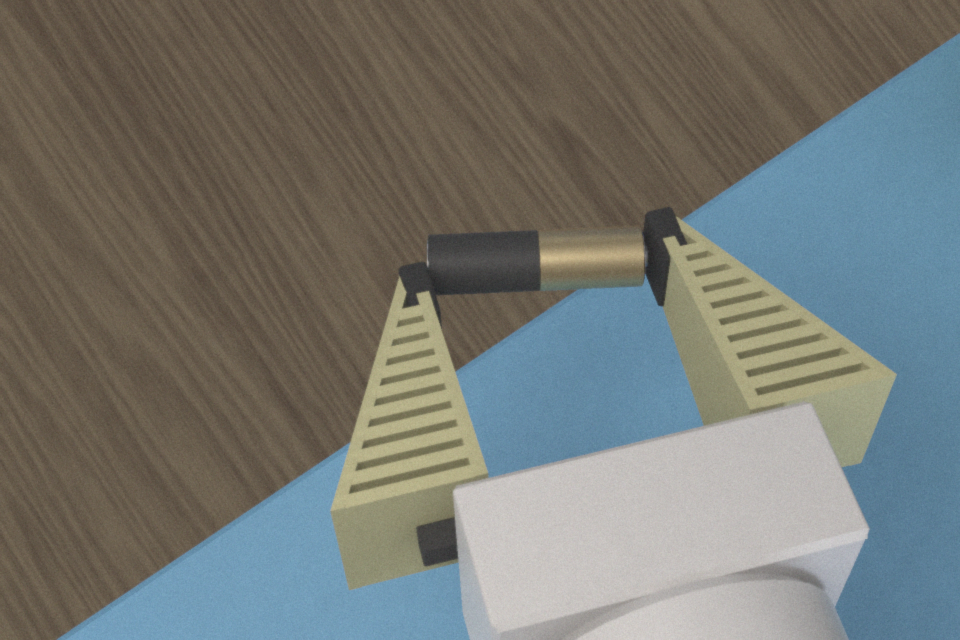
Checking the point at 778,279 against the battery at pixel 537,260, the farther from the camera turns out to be the point at 778,279.
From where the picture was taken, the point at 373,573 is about 31 cm away.
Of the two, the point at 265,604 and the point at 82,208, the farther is the point at 82,208.
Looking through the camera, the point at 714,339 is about 31 cm away.
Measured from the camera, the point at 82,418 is 131 cm away.
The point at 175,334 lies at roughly 132 cm from the camera.
